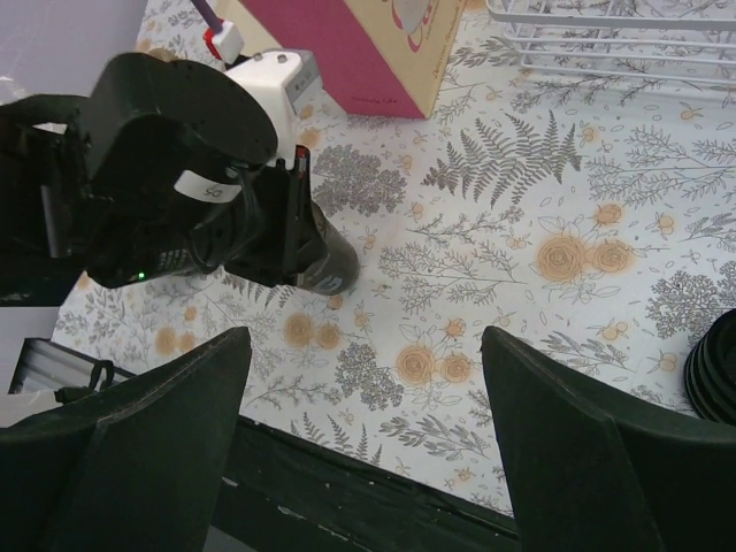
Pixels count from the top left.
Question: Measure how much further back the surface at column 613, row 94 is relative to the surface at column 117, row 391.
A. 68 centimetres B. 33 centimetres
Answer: B. 33 centimetres

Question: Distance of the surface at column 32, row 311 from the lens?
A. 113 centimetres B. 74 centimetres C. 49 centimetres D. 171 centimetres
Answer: B. 74 centimetres

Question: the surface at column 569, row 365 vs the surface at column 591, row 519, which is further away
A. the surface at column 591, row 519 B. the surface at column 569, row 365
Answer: B. the surface at column 569, row 365

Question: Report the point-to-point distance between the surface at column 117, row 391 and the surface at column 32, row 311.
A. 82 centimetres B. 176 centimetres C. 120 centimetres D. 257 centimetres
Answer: A. 82 centimetres

